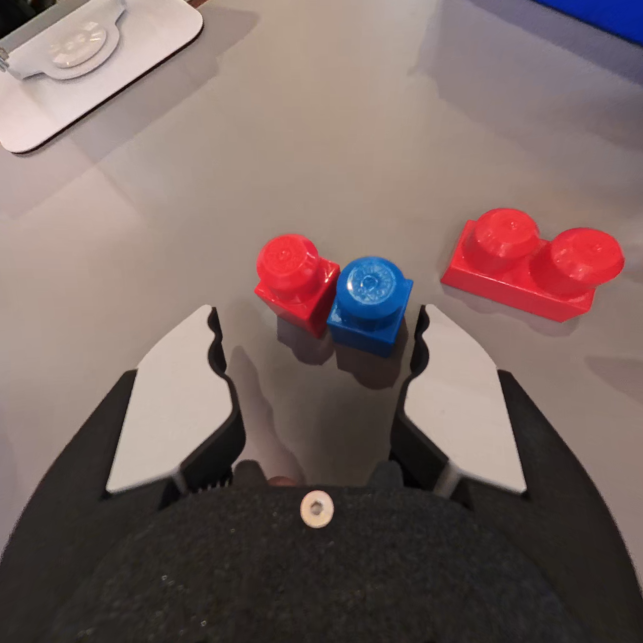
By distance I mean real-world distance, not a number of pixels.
how far the spot at pixel <483, 249> from the spot at pixel <357, 256>
Answer: 2.8 inches
Who's farther from the camera here, the spot at pixel <546, 393> or the spot at pixel <227, 306>?
Answer: The spot at pixel <227, 306>
Which is more close to camera, the spot at pixel <483, 249> or the spot at pixel <474, 172>?
Answer: The spot at pixel <483, 249>
What's the z-distance of the spot at pixel <357, 256> from the camera?
Answer: 6.7 inches
